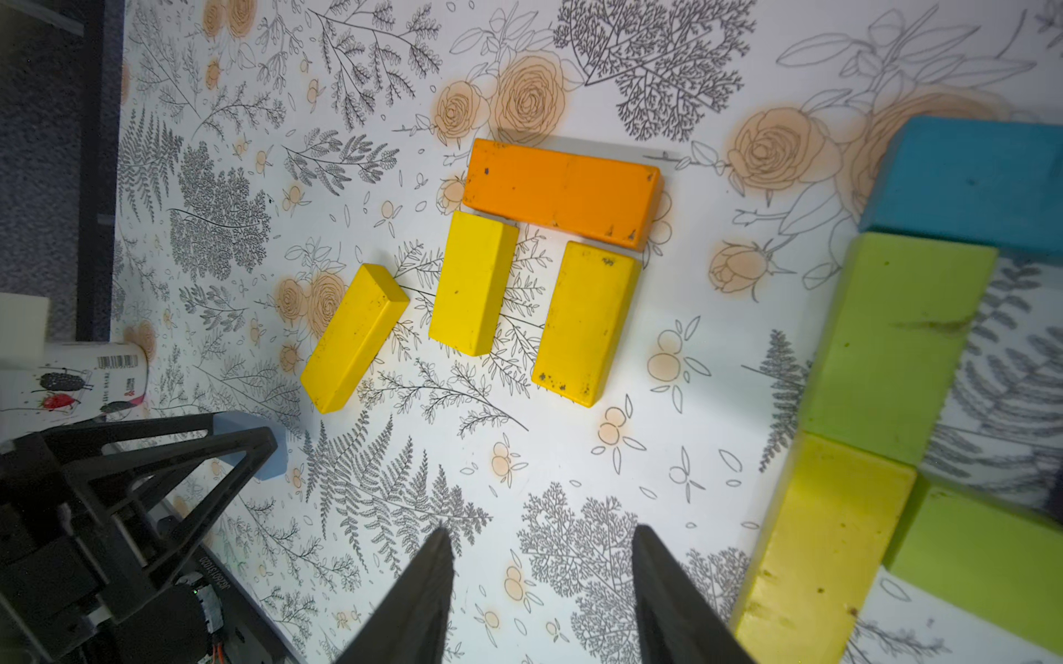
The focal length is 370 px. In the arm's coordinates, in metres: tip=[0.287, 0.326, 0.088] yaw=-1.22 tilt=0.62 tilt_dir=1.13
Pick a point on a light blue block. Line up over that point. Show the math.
Light blue block: at (969, 183)
Spot straight below the gripper: (617, 453)
Error right in the image: about 0.099 m
Error up in the image: about 0.090 m
Image right, in the arm's axes = (cos(yaw), sin(yaw)) = (cos(-1.22), sin(-1.22)) = (0.344, -0.939)
Image up, in the arm's axes = (-sin(yaw), cos(yaw)) = (0.939, 0.344)
Move = error right * image right + error up * image up = 0.099 * (0.344, -0.939) + 0.090 * (0.939, 0.344) = (0.119, -0.062) m
Target = tip + move = (0.287, 0.326) + (0.119, -0.062) = (0.406, 0.264) m
Distance to move = sqrt(0.119^2 + (-0.062)^2) = 0.134 m
Lined up before moving (within 0.02 m)? 0.134 >= 0.02, so no
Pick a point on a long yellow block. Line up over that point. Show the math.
Long yellow block: at (374, 302)
Spot straight below the gripper: (617, 453)
Error right in the image: about -0.130 m
Error up in the image: about 0.063 m
Image right, in the arm's axes = (cos(yaw), sin(yaw)) = (cos(-1.22), sin(-1.22)) = (0.344, -0.939)
Image up, in the arm's axes = (-sin(yaw), cos(yaw)) = (0.939, 0.344)
Move = error right * image right + error up * image up = -0.130 * (0.344, -0.939) + 0.063 * (0.939, 0.344) = (0.014, 0.144) m
Target = tip + move = (0.287, 0.326) + (0.014, 0.144) = (0.301, 0.470) m
Distance to move = sqrt(0.014^2 + 0.144^2) = 0.145 m
Lined up before moving (within 0.02 m)? 0.145 >= 0.02, so no
